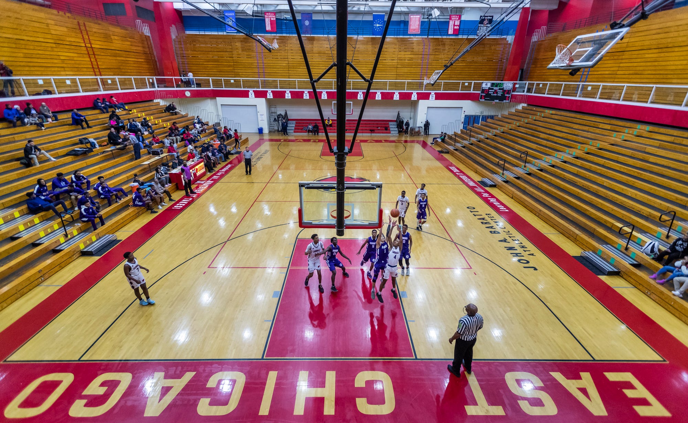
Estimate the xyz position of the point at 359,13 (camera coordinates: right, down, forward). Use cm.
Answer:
(165, -2045, 3127)

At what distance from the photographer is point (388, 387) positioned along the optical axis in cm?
507

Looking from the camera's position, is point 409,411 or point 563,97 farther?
point 563,97

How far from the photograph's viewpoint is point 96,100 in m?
16.3

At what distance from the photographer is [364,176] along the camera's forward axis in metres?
15.9

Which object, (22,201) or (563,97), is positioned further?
(563,97)

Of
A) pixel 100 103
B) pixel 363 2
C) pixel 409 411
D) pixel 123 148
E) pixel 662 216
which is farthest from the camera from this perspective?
pixel 363 2

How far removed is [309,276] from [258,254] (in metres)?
2.49

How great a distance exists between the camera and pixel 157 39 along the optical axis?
2575cm

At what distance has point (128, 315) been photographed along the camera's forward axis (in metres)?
6.57

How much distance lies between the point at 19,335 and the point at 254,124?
79.8ft

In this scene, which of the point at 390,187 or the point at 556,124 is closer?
the point at 390,187

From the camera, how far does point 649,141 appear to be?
11852 millimetres

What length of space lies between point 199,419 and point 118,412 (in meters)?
1.28

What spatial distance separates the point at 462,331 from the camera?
4840 millimetres

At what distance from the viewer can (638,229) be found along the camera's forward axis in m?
8.83

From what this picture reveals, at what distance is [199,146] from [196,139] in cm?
70

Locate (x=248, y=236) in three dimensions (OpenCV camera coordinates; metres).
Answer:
(-3.17, 0.82, 10.05)

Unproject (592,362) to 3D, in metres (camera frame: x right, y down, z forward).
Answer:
(4.54, 2.75, 5.53)

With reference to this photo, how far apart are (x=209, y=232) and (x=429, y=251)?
7259 mm

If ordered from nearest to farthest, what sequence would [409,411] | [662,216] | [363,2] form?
[409,411] → [662,216] → [363,2]

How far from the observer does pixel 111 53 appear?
66.0 feet

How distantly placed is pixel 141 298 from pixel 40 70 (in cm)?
1603
